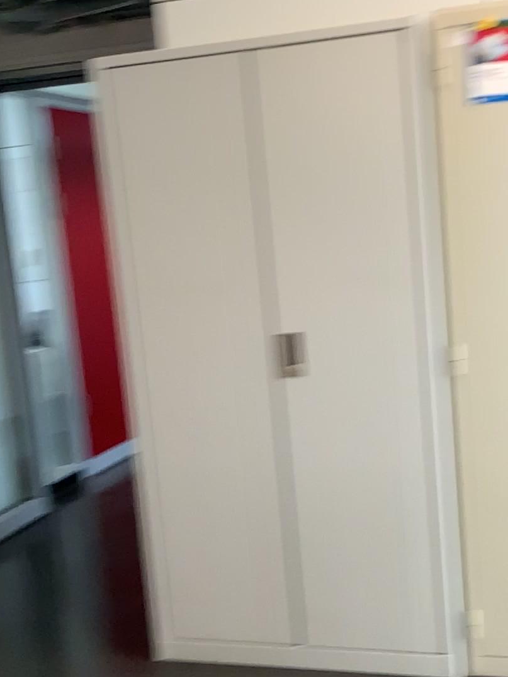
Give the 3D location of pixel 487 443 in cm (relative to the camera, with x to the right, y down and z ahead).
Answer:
(67, 30, 283)

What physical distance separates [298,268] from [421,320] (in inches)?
15.4

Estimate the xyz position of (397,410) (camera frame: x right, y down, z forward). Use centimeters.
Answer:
(42, 21, 288)

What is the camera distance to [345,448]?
2.95 m

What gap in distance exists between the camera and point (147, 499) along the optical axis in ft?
10.5

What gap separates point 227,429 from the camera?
10.1 ft

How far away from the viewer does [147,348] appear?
3.12 meters

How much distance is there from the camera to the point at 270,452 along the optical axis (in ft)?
9.98

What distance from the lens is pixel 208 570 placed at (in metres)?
3.17

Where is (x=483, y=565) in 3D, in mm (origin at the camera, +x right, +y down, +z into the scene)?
(669, 667, 2882)

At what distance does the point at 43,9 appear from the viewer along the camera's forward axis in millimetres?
4341

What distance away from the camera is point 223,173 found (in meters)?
2.98

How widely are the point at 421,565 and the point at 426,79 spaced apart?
4.55 feet

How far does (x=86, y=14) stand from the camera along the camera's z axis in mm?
4416
